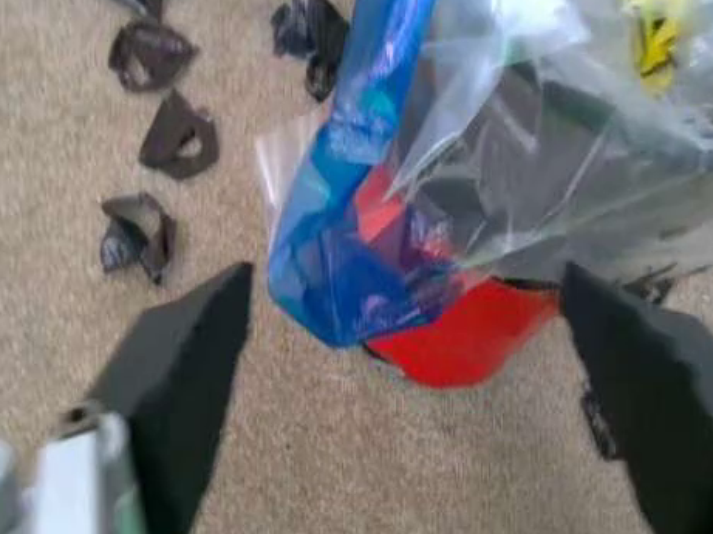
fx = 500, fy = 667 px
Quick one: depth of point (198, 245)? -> 0.415 m
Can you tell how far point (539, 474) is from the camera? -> 0.399 m
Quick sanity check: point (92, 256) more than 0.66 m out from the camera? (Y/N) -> N
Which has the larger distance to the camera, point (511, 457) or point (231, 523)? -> point (511, 457)
